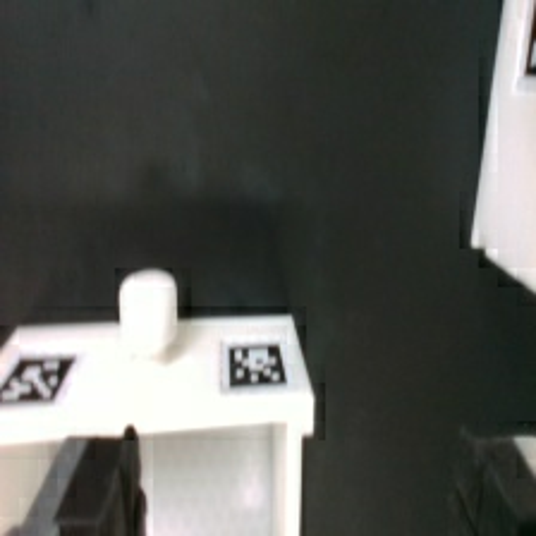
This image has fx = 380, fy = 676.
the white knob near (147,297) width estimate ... 2 centimeters
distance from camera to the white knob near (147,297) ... 13 centimeters
